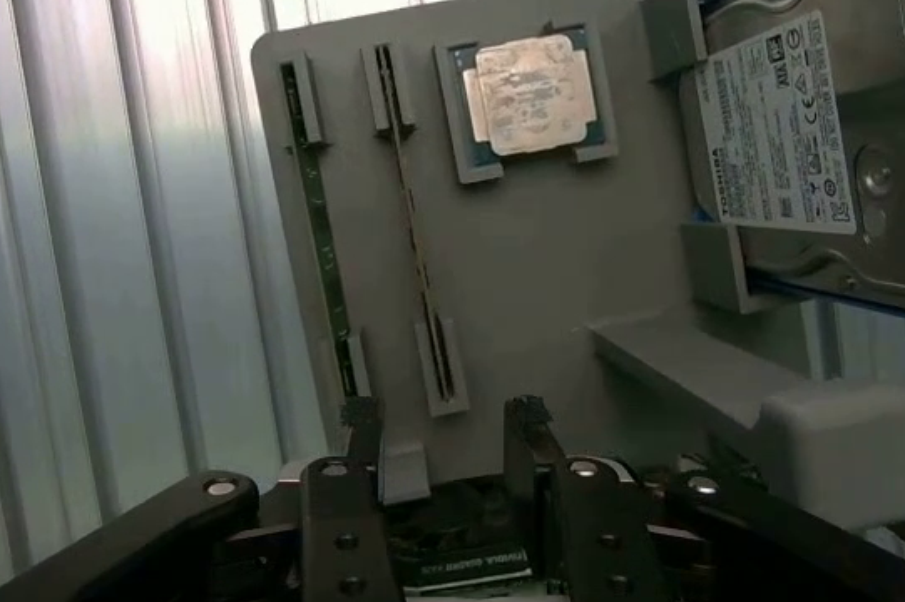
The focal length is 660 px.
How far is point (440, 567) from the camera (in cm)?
20.1
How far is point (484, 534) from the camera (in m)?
0.21
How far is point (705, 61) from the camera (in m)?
0.24
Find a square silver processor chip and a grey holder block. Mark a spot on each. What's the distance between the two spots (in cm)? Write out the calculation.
Square silver processor chip: pixel (531, 96), depth ≈ 25.6 cm
Grey holder block: pixel (716, 271), depth ≈ 25.0 cm
Offset across the image ≈ 9.7 cm
Depth offset = 25.6 - 25.0 = 0.6 cm
Total distance = √(offset across the image² + depth offset²) = √(9.7² + 0.6²) = 9.7 cm
